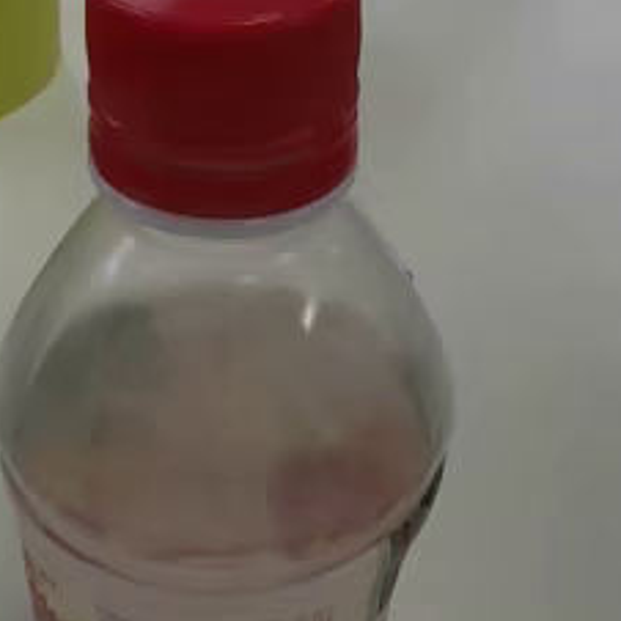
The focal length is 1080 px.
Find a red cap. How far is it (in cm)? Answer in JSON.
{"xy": [229, 64], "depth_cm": 10.8}
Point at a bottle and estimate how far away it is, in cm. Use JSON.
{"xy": [221, 438], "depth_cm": 13.6}
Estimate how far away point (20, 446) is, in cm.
14.9
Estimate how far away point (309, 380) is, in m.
0.14
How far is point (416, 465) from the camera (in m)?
0.15
